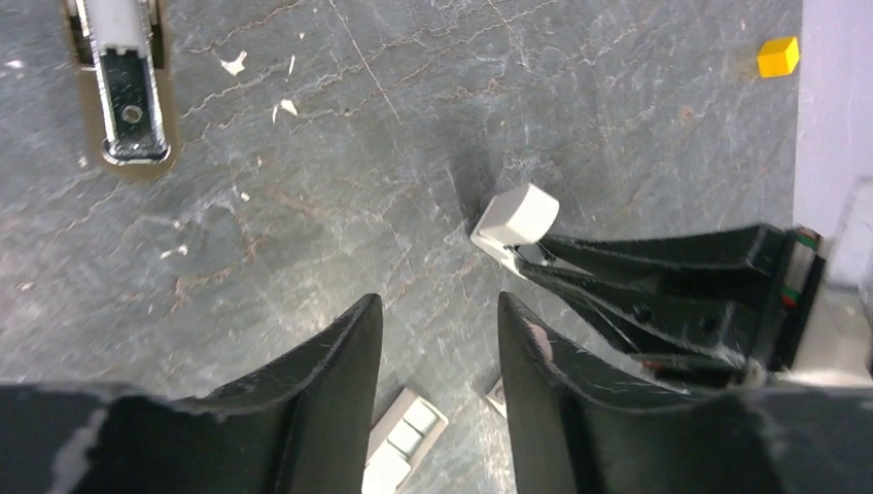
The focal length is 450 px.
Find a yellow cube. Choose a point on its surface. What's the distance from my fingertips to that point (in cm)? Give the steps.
Where the fingertips would meet: at (437, 304), depth ≈ 14.9 cm
Yellow cube: at (780, 51), depth ≈ 41.9 cm
Forward = object depth - fingertip depth = 41.9 - 14.9 = 27.0 cm
Right of the fingertips ≈ 32.3 cm
Down from the fingertips ≈ -20.6 cm
Total distance = sqrt(forward^2 + right^2 + down^2) = sqrt(27.0^2 + 32.3^2 + (-20.6)^2) = 46.9 cm
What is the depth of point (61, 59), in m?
0.144
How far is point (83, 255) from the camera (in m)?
0.155
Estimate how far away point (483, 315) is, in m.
0.270
